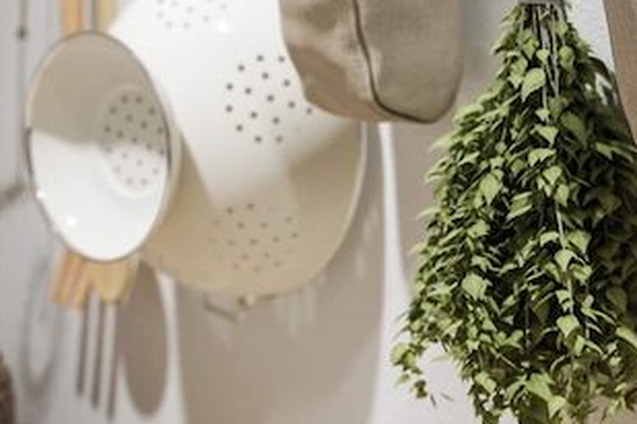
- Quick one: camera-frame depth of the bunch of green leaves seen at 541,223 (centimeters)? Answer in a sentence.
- From the viewpoint of this photo, the bunch of green leaves seen at 541,223 is 176.8cm away.
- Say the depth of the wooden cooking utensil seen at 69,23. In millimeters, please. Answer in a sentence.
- The wooden cooking utensil seen at 69,23 appears at a camera distance of 2190mm.
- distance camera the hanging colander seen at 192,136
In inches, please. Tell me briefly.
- The depth of the hanging colander seen at 192,136 is 76.6in.
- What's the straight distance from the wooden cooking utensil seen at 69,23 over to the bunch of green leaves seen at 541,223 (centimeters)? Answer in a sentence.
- Taking depth into account, the wooden cooking utensil seen at 69,23 and the bunch of green leaves seen at 541,223 are 53.8cm apart.
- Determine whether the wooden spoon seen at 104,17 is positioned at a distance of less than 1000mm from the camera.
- no
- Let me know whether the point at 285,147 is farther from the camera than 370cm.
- no
